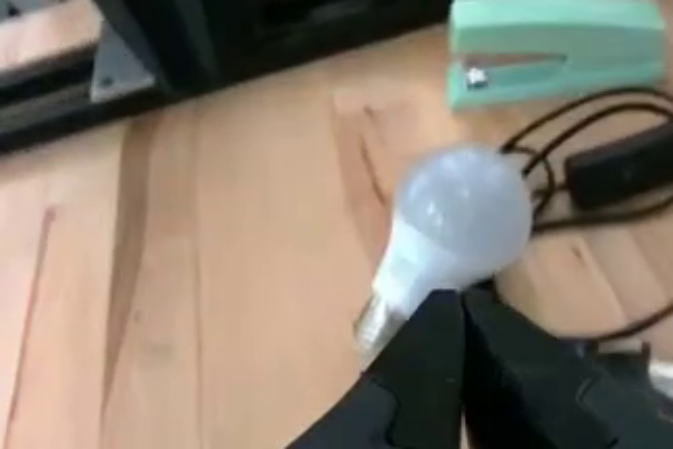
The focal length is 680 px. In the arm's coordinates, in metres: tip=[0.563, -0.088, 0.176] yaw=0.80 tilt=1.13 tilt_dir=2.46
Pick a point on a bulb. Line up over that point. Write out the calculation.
Bulb: pixel (443, 229)
Going straight down, the gripper lands: below the image
Offset right in the image ≈ -0.013 m
Offset up in the image ≈ 0.113 m
Image right, in the arm's axes = (cos(yaw), sin(yaw)) = (cos(0.80), sin(0.80)) = (0.697, 0.717)
Image up, in the arm's axes = (-sin(yaw), cos(yaw)) = (-0.717, 0.697)
Move = offset right · image right + offset up · image up = -0.013 · (0.697, 0.717) + 0.113 · (-0.717, 0.697) = (-0.090, 0.069) m
Target = tip + move = (0.563, -0.088) + (-0.090, 0.069) = (0.473, -0.019) m
Length of the move = √((-0.090)² + 0.069²) = 0.113 m
Already lined up (within 0.02 m)? 0.113 ≥ 0.02, so no
